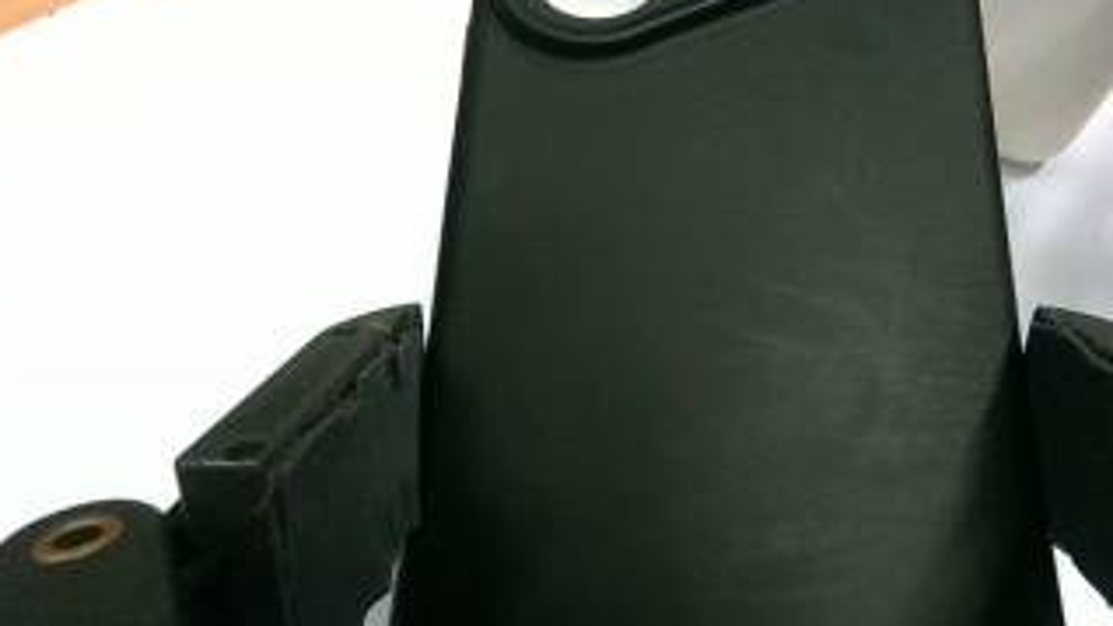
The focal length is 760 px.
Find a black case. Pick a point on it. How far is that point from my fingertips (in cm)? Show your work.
Where the fingertips would meet: at (716, 376), depth ≈ 11.4 cm
Black case: at (729, 561), depth ≈ 8.8 cm
Forward = object depth − fingertip depth = 8.8 − 11.4 = -2.6 cm
Right of the fingertips ≈ -0.1 cm
Down from the fingertips ≈ 2.0 cm
Straight-line distance = √(forward² + right² + down²) = √((-2.6)² + (-0.1)² + 2.0²) = 3.3 cm
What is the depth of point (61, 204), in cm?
25.4
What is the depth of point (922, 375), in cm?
9.4
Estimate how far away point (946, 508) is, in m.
0.089
